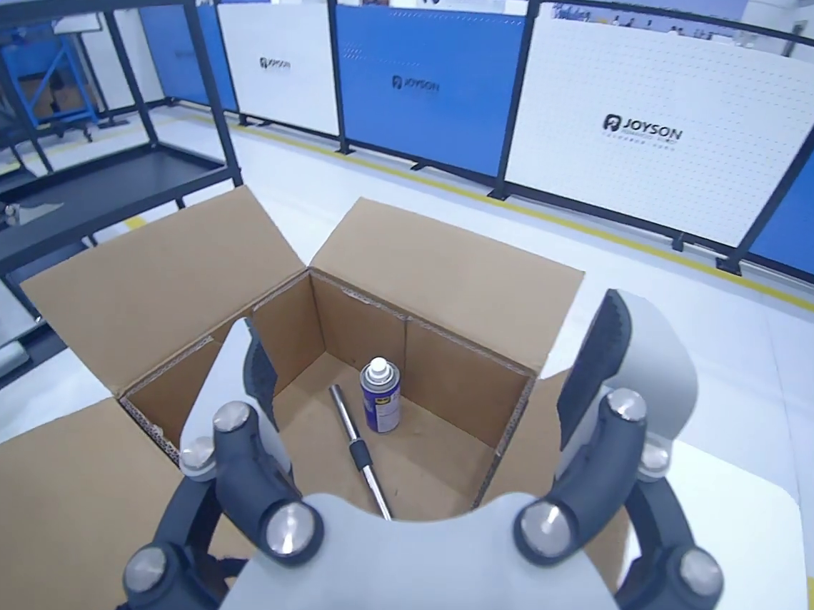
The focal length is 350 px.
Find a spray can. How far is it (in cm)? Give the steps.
Pixel: (380, 400)
Opposite edges: (362, 395), (401, 394)
Size in the image = sqrt((401 - 362)^2 + (395 - 394)^2) = 39 px
Actual size ≈ 3.9 cm
Depth = focal length * actual size / size in the image = 350 * 3.9 / 39 = 35.0 cm
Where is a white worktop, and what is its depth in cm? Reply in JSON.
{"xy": [718, 544], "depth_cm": 34.5}
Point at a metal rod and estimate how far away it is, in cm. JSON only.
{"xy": [356, 445], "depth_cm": 39.0}
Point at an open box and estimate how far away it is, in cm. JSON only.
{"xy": [475, 373], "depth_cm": 36.1}
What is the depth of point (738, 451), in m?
1.08
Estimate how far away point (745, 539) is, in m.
0.35
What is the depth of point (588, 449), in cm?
7.2
